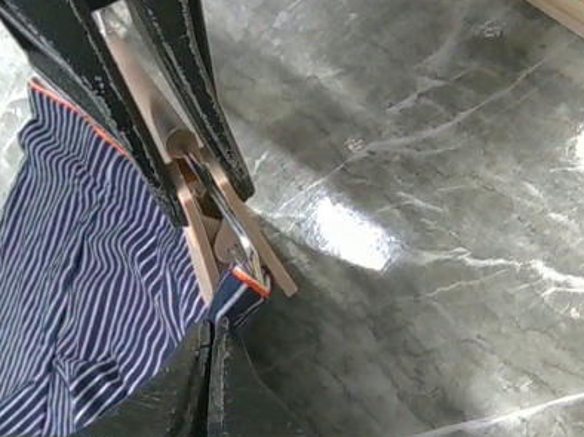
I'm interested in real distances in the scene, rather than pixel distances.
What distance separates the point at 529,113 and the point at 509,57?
21 millimetres

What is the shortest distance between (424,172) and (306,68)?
0.073 meters

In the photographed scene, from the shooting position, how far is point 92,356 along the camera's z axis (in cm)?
31.2

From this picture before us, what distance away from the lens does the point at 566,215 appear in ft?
0.618

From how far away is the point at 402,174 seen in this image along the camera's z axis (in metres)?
0.222

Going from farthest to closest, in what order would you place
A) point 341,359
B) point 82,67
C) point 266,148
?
point 266,148 > point 341,359 > point 82,67

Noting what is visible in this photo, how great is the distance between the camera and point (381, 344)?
8.64 inches

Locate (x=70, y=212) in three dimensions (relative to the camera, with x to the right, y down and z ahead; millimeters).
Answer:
(-134, -4, 342)

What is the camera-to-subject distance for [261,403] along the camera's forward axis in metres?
0.091

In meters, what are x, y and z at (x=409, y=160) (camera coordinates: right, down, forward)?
(0.043, -0.021, 0.221)

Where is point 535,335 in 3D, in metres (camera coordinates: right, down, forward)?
(0.077, 0.037, 0.189)

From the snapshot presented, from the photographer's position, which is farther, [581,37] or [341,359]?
[341,359]

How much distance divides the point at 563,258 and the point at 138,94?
0.136 m

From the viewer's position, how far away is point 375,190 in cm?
22.8

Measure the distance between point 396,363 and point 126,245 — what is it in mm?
161

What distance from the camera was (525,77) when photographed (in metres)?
0.201

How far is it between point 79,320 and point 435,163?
0.218 meters

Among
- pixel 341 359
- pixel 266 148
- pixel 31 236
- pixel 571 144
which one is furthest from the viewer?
pixel 31 236

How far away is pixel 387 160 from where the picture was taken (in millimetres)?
226

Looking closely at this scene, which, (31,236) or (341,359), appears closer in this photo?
(341,359)

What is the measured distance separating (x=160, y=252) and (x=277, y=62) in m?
0.107

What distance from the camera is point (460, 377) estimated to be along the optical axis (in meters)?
0.201

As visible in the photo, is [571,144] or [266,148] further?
[266,148]
